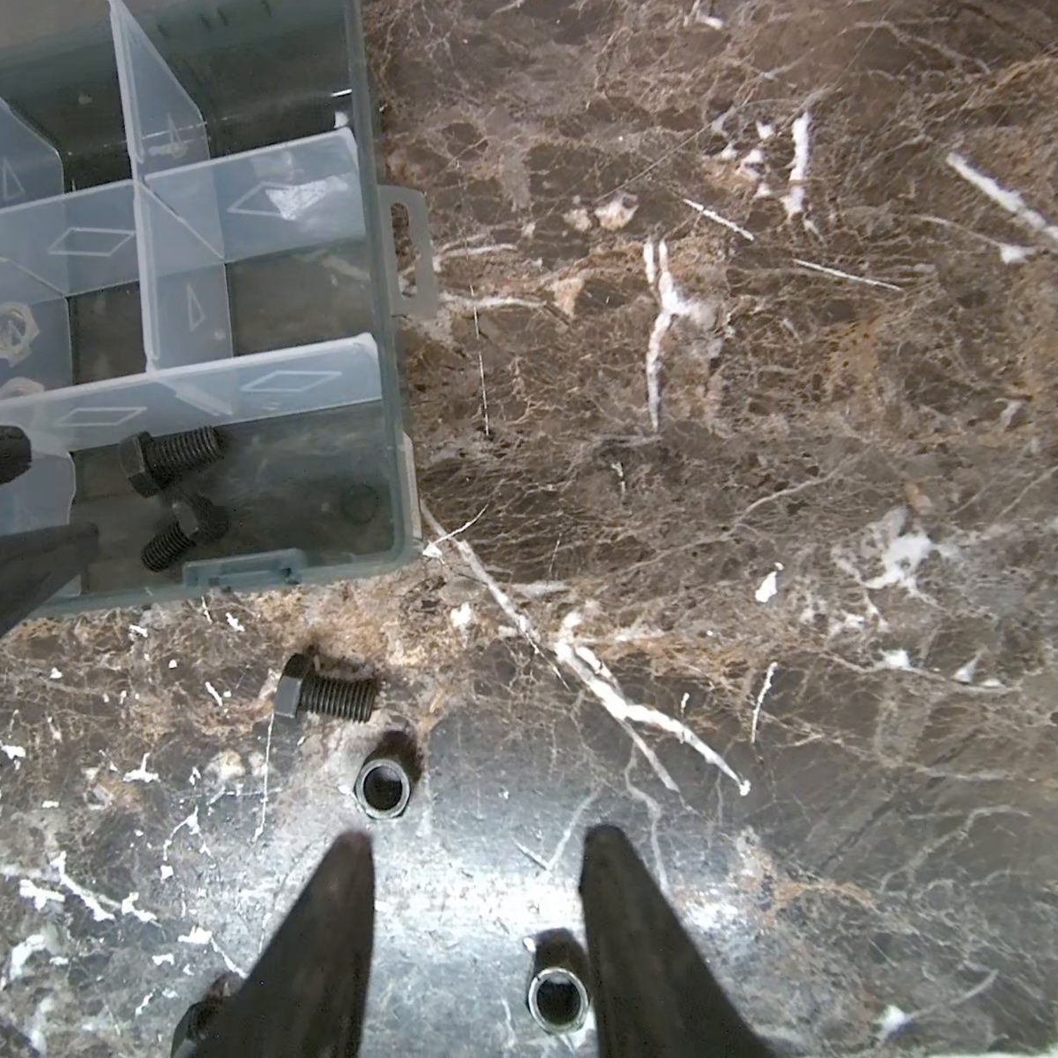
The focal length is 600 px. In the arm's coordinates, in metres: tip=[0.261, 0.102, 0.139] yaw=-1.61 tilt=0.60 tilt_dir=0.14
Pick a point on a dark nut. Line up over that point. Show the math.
Dark nut: at (556, 998)
Going straight down, the gripper lands at: (523, 714)
Offset right in the picture: about 0.011 m
Offset up in the picture: about -0.088 m
Picture right, in the arm's axes = (cos(yaw), sin(yaw)) = (cos(-1.61), sin(-1.61)) = (-0.039, -0.999)
Picture up, in the arm's axes = (-sin(yaw), cos(yaw)) = (0.999, -0.039)
Move = offset right * picture right + offset up * picture up = 0.011 * (-0.039, -0.999) + (-0.088) * (0.999, -0.039) = (-0.088, -0.008) m
Target = tip + move = (0.261, 0.102) + (-0.088, -0.008) = (0.173, 0.094) m
Distance to move = sqrt((-0.088)^2 + (-0.008)^2) = 0.088 m
Lined up before moving (within 0.02 m)? 0.088 >= 0.02, so no
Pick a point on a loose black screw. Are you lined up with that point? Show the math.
Loose black screw: at (327, 698)
Going straight down, the gripper lands at: (523, 714)
Offset right in the picture: about -0.071 m
Offset up in the picture: about 0.006 m
Picture right, in the arm's axes = (cos(yaw), sin(yaw)) = (cos(-1.61), sin(-1.61)) = (-0.039, -0.999)
Picture up, in the arm's axes = (-sin(yaw), cos(yaw)) = (0.999, -0.039)
Move = offset right * picture right + offset up * picture up = -0.071 * (-0.039, -0.999) + 0.006 * (0.999, -0.039) = (0.009, 0.071) m
Target = tip + move = (0.261, 0.102) + (0.009, 0.071) = (0.270, 0.173) m
Distance to move = sqrt(0.009^2 + 0.071^2) = 0.072 m
Lined up (within 0.02 m)? 0.072 >= 0.02, so no
